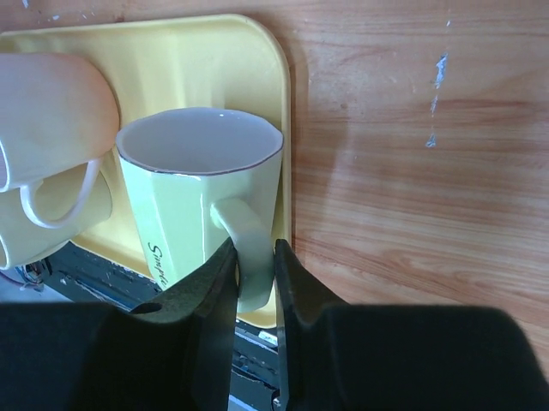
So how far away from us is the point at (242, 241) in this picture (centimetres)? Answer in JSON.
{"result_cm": 13}
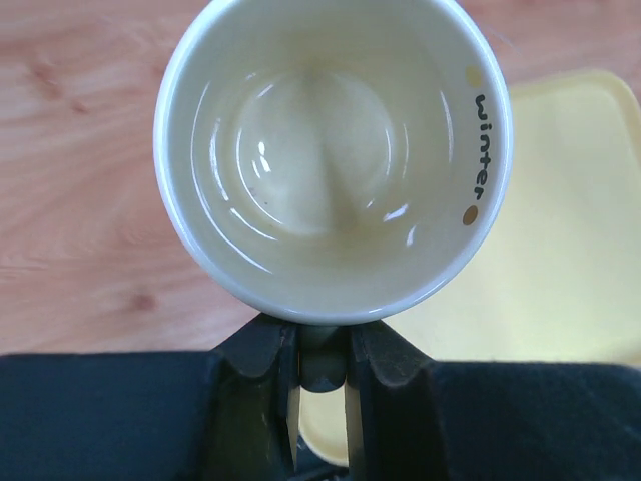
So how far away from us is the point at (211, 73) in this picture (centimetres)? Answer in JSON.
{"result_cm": 10}
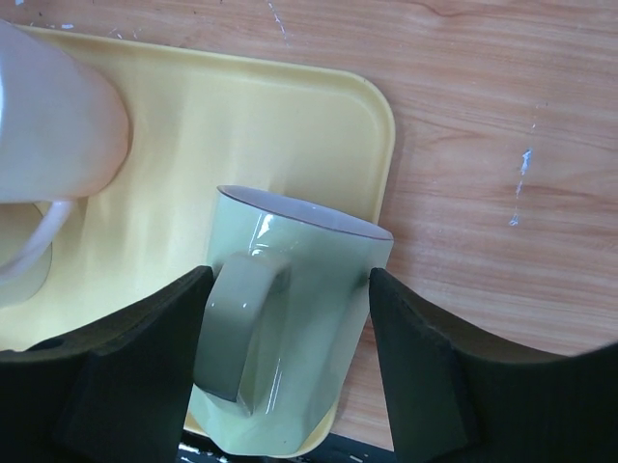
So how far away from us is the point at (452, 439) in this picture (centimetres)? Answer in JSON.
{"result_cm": 7}
